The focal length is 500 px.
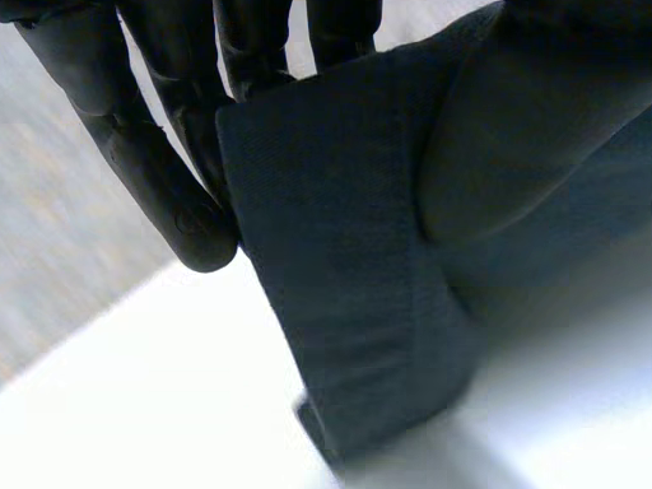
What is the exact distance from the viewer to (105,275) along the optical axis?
2.095ft

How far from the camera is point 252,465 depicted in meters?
0.328

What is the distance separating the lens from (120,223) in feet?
2.065

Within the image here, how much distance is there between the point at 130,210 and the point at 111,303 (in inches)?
4.95

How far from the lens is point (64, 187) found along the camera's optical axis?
1.955 ft

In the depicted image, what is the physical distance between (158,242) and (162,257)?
0.021 m

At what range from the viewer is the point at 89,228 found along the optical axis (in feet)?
2.026

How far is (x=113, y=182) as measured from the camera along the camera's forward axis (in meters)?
0.615

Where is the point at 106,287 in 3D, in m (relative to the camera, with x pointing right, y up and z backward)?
(-0.284, -0.055, -0.642)

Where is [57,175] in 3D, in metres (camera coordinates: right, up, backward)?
(-0.315, 0.082, -0.590)

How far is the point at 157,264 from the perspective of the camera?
0.660 meters

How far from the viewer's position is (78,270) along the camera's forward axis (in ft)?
2.049

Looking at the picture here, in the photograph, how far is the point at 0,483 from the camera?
452 millimetres

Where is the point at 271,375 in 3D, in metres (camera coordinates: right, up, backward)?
(-0.043, -0.103, -0.390)
